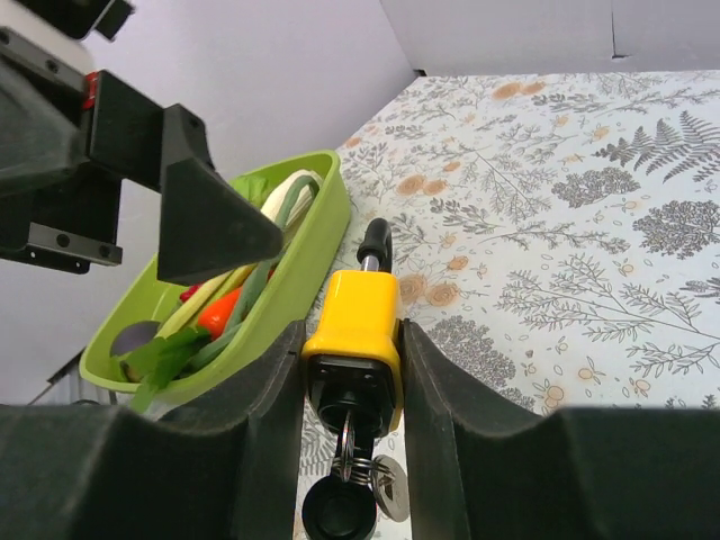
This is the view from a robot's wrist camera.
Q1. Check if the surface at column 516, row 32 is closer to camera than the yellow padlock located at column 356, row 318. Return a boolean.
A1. False

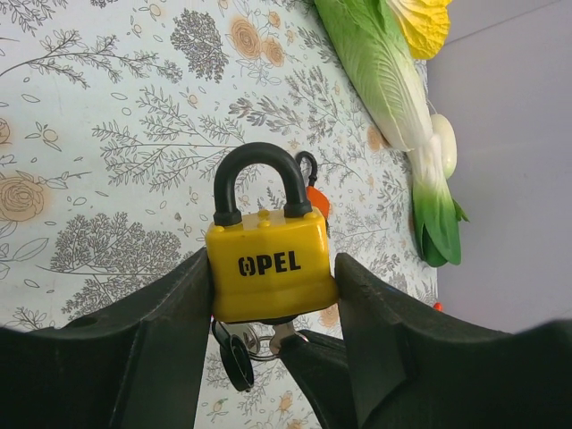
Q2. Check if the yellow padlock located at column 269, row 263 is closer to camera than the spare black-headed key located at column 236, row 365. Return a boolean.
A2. True

